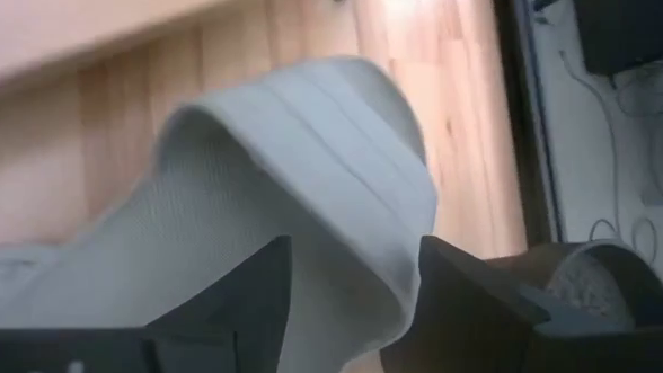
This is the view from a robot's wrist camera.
In this photo, of pixel column 239, row 94 and pixel column 271, row 40, the more distant one is pixel column 271, row 40.
In camera coordinates, pixel column 568, row 140 has a depth of 1795 mm.
In the real scene, pixel column 628, row 233 and pixel column 568, row 140 are separated by 671 mm, point to point.
When pixel column 230, row 81 and pixel column 628, row 233 are compared by camera distance, the farther is pixel column 628, row 233.
The distance from pixel column 271, row 40 to pixel column 239, row 94 is 99 mm.
The camera sees pixel column 29, row 21 at a depth of 111 mm.
Measured from the camera, pixel column 199, row 34 is 180 mm away.
